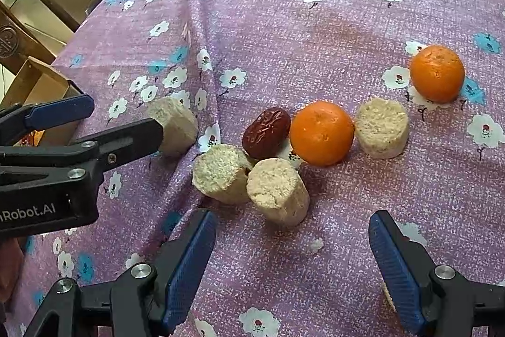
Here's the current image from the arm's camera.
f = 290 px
Would a 3 cm slot accommodate the wrinkled dark red date widthwise?
Yes
Which has more distance from the camera: the brown cardboard box or the wrinkled dark red date?
The brown cardboard box.
how big is the wrinkled dark red date lengthwise
Round it.
It's about 3 cm long.
